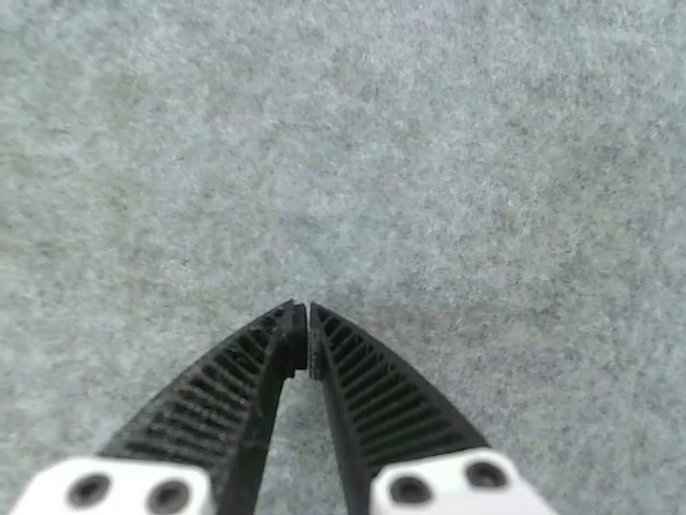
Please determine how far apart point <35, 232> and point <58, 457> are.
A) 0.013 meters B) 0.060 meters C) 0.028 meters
B
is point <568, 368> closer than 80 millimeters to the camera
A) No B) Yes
A
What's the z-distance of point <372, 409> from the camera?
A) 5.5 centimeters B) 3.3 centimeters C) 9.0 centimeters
C
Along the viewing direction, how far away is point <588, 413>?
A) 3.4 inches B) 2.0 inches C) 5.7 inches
C
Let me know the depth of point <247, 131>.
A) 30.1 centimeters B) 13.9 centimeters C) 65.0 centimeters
B
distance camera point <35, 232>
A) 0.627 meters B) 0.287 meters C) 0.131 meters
C
